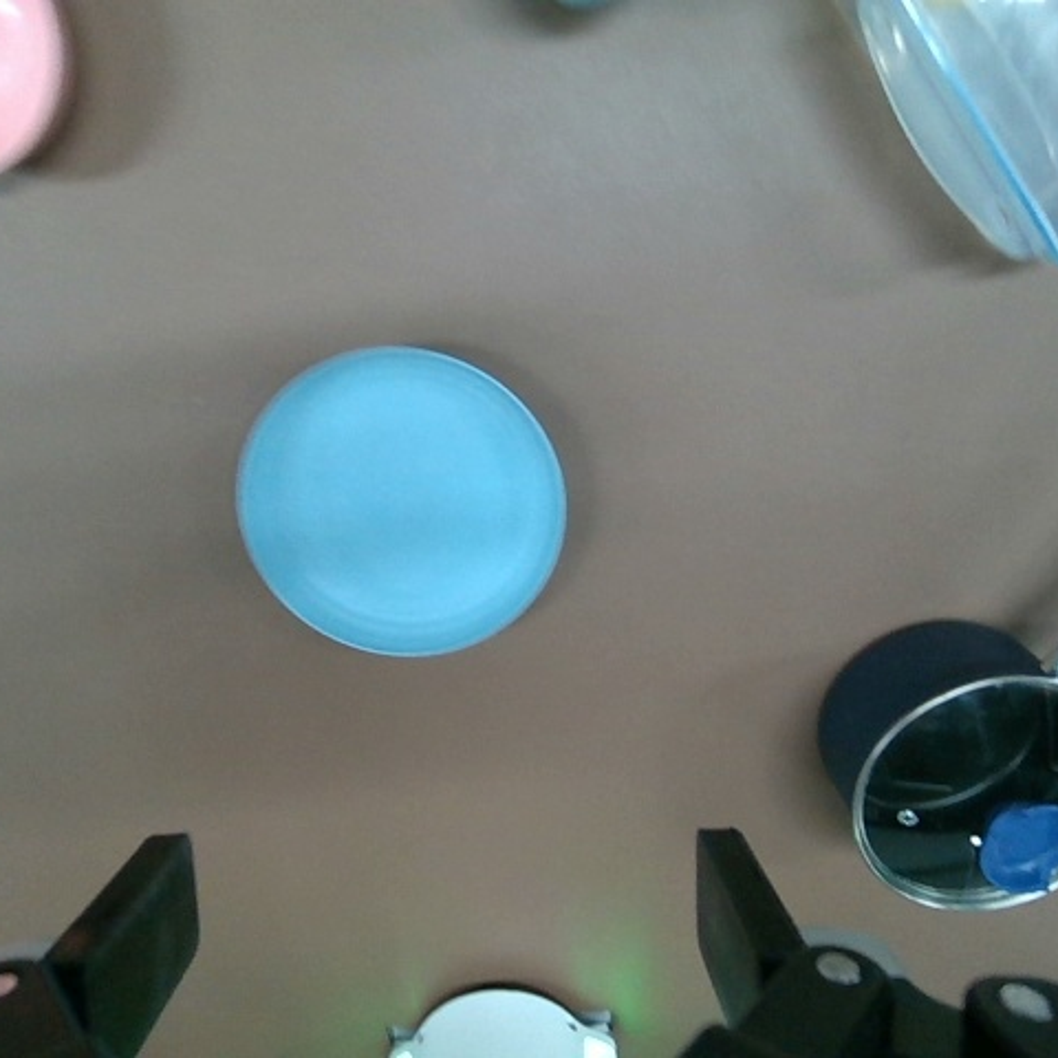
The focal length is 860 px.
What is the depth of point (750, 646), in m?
0.581
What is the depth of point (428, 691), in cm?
59.6
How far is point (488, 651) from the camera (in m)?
0.586
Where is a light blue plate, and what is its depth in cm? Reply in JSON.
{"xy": [400, 486], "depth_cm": 54.4}
